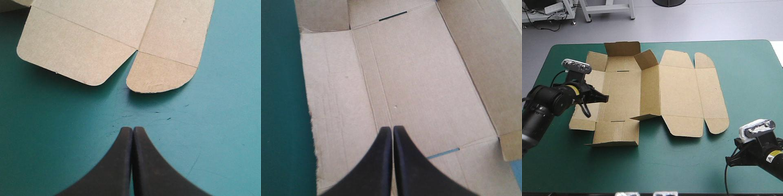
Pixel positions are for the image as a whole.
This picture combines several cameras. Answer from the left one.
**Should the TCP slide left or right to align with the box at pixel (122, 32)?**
left

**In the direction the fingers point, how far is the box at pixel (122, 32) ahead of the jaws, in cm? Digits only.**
24.0

